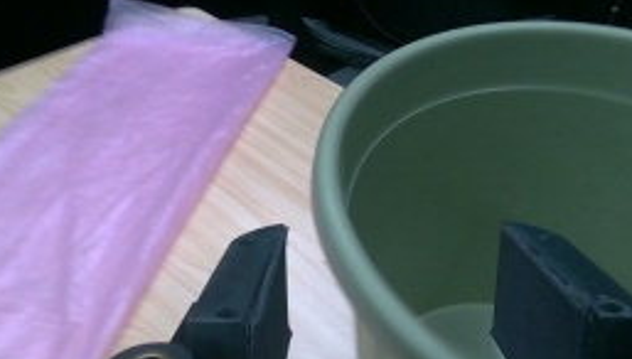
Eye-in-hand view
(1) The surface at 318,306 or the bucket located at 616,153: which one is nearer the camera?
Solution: bucket located at 616,153
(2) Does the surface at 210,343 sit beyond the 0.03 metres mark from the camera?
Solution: Yes
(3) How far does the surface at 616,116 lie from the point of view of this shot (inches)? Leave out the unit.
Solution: 10.2
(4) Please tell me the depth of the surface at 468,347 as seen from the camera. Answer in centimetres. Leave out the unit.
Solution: 30.8
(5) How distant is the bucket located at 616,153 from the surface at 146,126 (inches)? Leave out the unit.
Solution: 16.2
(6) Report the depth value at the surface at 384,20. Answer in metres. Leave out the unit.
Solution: 1.722
